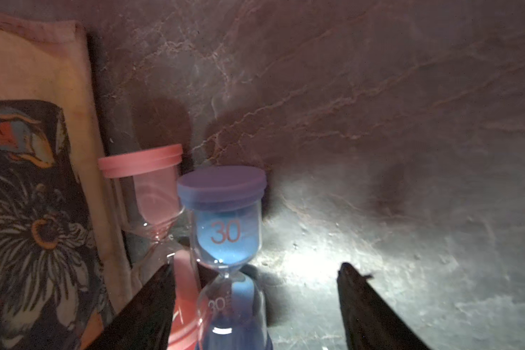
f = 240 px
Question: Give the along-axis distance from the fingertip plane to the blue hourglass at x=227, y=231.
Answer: 1.6 centimeters

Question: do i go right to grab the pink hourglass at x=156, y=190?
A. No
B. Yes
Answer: A

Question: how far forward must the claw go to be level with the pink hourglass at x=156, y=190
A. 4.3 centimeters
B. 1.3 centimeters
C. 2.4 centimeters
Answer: A

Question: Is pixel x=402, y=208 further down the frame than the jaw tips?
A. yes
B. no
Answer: B

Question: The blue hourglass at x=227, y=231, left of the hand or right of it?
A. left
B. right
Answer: A

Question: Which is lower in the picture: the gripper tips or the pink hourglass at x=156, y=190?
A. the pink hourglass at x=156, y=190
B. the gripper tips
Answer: B

